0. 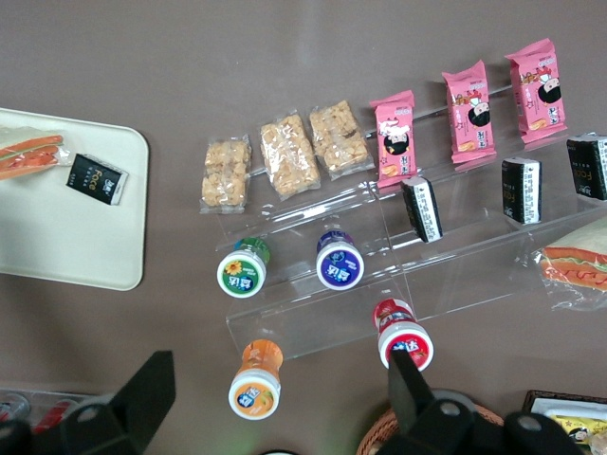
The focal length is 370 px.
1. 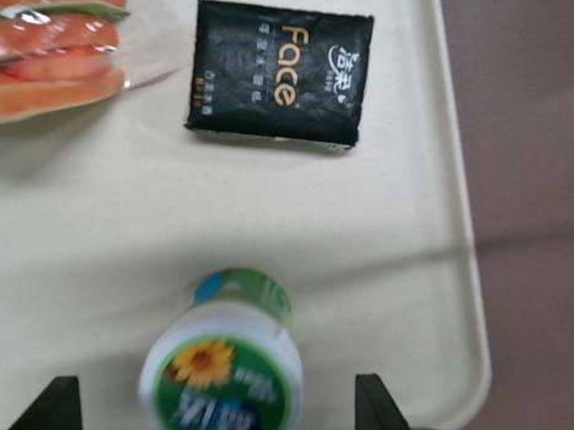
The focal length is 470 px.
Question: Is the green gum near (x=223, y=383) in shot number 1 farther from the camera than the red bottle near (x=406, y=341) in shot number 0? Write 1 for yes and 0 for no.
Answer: 0

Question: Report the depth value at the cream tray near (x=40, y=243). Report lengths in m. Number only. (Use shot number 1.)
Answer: 0.235

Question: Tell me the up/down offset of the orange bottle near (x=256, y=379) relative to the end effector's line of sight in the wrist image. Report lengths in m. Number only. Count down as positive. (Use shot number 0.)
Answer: 0.136

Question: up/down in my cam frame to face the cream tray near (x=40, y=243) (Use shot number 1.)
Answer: up

